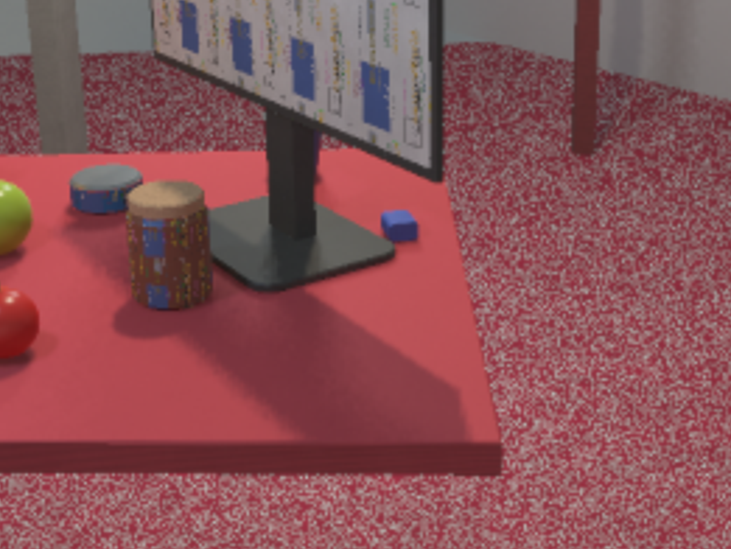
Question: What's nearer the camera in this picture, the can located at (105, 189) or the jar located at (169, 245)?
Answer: The jar

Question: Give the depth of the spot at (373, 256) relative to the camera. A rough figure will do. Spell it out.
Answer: One hundred twenty-seven centimetres

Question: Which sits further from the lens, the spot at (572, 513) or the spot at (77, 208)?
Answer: The spot at (572, 513)

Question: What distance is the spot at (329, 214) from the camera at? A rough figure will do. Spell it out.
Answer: One hundred thirty-seven centimetres

